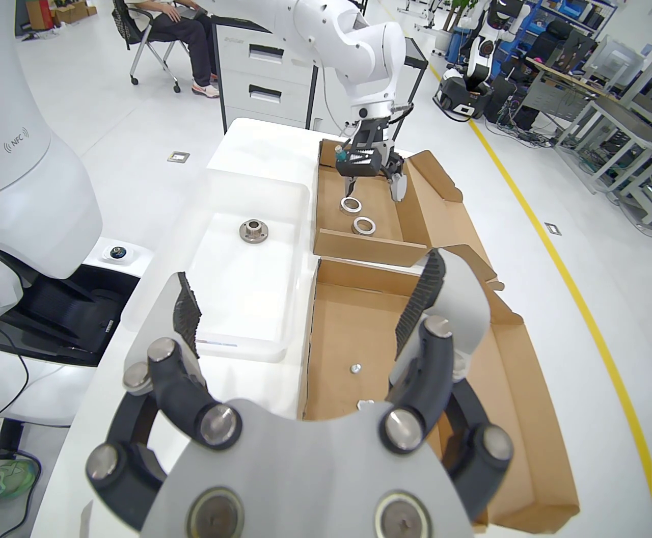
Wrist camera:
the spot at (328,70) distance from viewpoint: 85 cm.
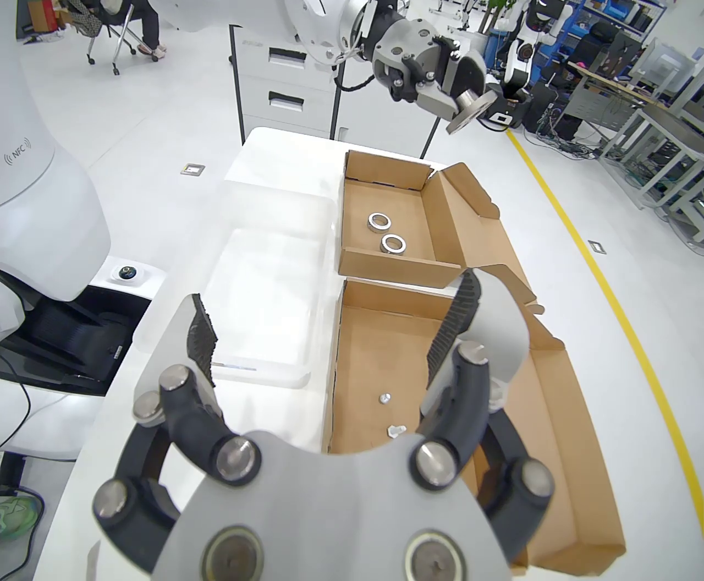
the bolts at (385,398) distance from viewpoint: 36 cm.
